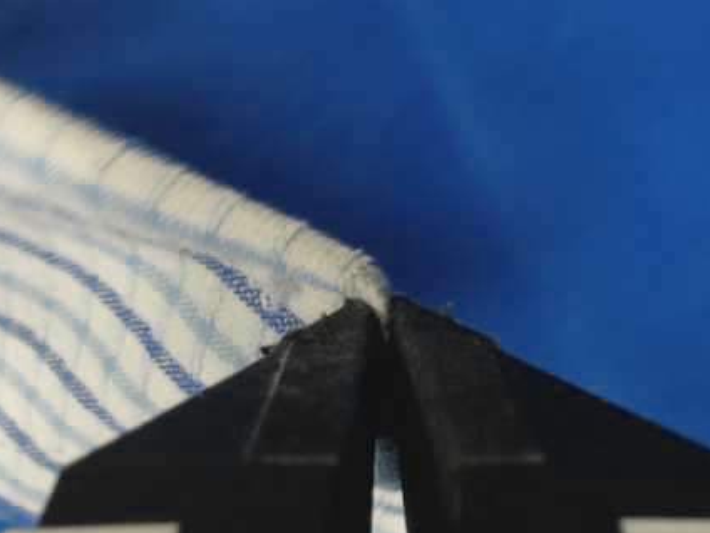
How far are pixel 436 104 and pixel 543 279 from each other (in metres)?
0.061

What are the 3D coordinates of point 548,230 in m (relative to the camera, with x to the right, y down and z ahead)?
(0.056, -0.010, 0.313)

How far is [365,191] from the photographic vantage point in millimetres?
318

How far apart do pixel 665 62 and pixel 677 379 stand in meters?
0.095

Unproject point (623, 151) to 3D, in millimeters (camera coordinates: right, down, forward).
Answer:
(79, -34, 318)

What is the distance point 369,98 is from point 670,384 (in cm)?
12.0

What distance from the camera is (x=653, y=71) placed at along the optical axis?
0.324 m

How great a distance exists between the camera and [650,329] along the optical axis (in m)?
0.305

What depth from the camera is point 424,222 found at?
315 millimetres

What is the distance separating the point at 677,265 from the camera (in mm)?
309

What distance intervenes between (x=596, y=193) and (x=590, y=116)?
0.078 feet

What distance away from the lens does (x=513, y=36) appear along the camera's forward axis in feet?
1.079

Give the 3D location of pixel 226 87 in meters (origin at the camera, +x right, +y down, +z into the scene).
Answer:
(-0.038, -0.054, 0.328)

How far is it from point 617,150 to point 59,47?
0.171 metres

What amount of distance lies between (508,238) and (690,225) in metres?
0.052

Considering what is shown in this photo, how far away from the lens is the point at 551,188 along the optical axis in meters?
0.316

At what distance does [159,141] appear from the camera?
12.76 inches

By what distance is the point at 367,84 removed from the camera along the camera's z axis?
32.6 cm
